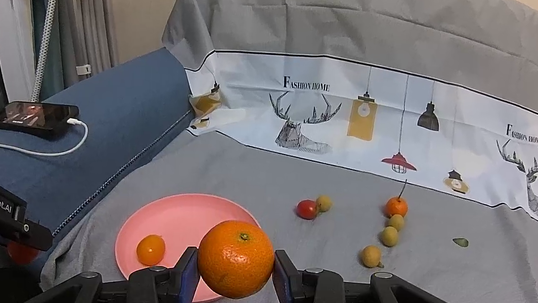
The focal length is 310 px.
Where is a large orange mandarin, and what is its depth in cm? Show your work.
Location: (236, 254)
Edges: (232, 298), (238, 221)
Size in pixels = sqrt((238 - 232)^2 + (298 - 221)^2) = 77 px
Actual size: about 3.3 cm
Depth = focal length * actual size / size in pixels = 310 * 3.3 / 77 = 13.3 cm
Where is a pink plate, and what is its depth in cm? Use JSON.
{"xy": [180, 218], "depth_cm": 46.0}
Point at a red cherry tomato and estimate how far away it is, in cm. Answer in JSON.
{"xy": [22, 254], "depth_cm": 19.9}
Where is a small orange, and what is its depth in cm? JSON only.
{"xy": [150, 250], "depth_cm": 38.0}
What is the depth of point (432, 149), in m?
0.615
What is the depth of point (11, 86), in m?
0.915
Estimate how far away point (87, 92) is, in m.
0.511
